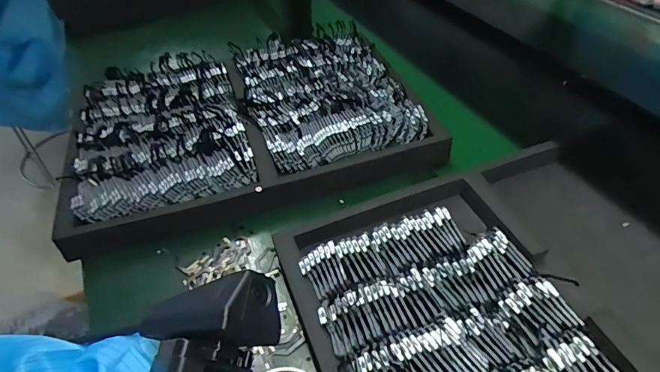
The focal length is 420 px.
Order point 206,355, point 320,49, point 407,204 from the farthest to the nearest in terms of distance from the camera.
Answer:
point 320,49 > point 407,204 > point 206,355

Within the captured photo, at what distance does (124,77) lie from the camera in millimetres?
592

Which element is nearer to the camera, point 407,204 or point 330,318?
point 330,318

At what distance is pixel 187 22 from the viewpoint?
785 mm

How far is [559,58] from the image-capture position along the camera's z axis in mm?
1137

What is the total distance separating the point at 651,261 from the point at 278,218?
365 mm

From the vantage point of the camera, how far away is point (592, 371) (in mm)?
295

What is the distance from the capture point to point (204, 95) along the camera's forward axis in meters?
0.572

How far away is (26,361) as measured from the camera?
0.245m

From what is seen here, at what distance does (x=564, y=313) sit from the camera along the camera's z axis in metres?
0.325

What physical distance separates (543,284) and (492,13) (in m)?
1.047

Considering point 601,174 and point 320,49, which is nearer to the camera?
point 601,174

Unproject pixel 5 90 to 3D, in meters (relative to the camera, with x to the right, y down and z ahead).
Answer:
(-0.877, -0.259, 1.136)

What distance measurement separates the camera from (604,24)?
1007mm

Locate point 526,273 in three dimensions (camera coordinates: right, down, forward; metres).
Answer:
(0.165, 0.073, 0.353)

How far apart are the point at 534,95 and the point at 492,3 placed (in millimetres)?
296

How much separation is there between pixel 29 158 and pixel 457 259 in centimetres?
172.9

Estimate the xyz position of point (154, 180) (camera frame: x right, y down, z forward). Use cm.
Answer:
(-19.3, -0.6, 46.2)

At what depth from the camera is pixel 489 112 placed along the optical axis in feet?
4.305

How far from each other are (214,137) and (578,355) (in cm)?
40.8

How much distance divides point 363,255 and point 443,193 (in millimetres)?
128

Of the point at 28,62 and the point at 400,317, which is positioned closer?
the point at 400,317

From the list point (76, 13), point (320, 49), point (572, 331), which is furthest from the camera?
point (76, 13)
